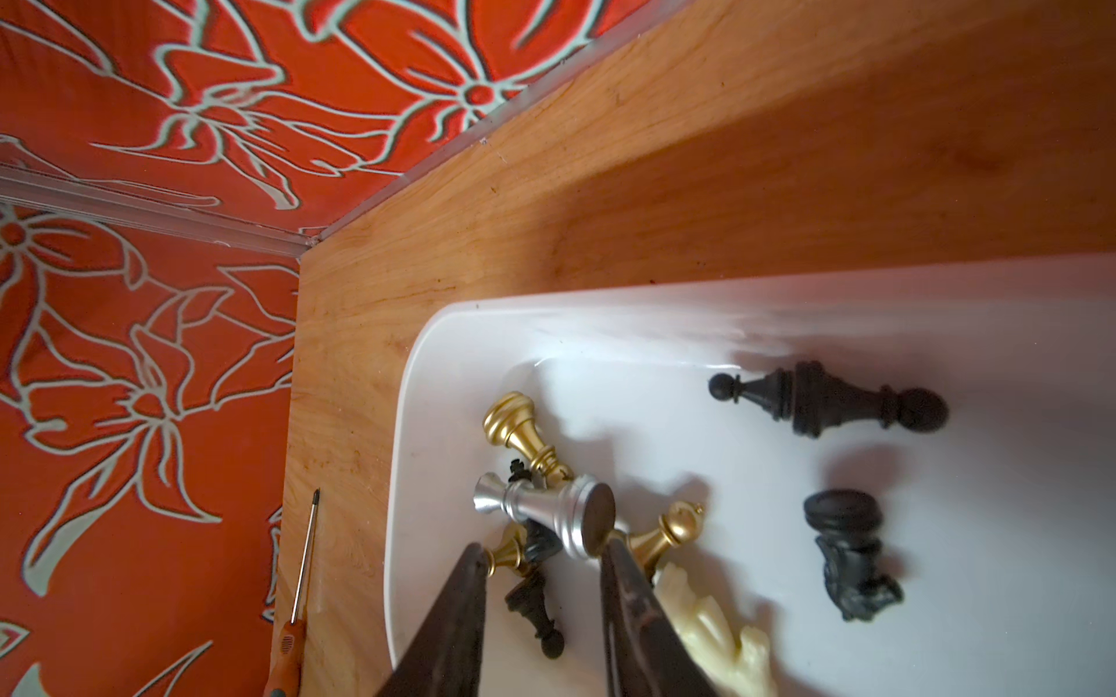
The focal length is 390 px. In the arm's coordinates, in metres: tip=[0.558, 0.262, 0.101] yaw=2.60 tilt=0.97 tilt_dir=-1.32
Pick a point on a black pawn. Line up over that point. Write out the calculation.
Black pawn: at (525, 601)
Where the gripper would land: (678, 515)
Offset right in the picture ≈ -0.080 m
Offset up in the picture ≈ -0.051 m
Picture right, in the arm's axes = (cos(yaw), sin(yaw)) = (cos(2.60), sin(2.60)) = (-0.857, 0.516)
Picture up, in the arm's axes = (-sin(yaw), cos(yaw)) = (-0.516, -0.857)
Move = offset right · picture right + offset up · picture up = -0.080 · (-0.857, 0.516) + (-0.051) · (-0.516, -0.857) = (0.095, 0.002) m
Target = tip + move = (0.558, 0.262) + (0.095, 0.002) = (0.653, 0.264) m
Length of the move = √(0.095² + 0.002²) = 0.095 m
Already lined up (within 0.02 m)? 0.095 ≥ 0.02, so no
